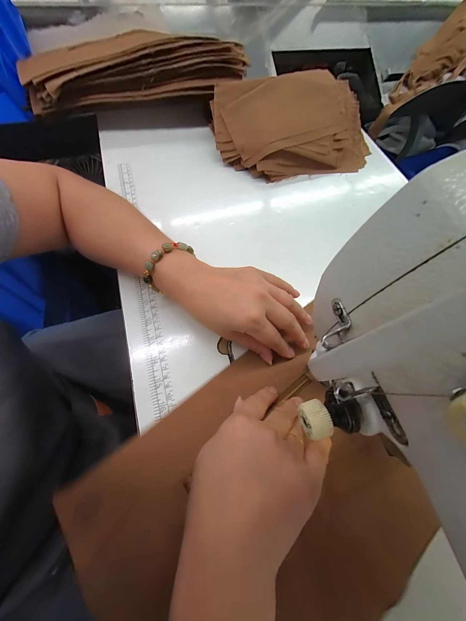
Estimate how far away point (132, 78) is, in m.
0.365
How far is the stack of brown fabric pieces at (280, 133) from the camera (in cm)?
39.0
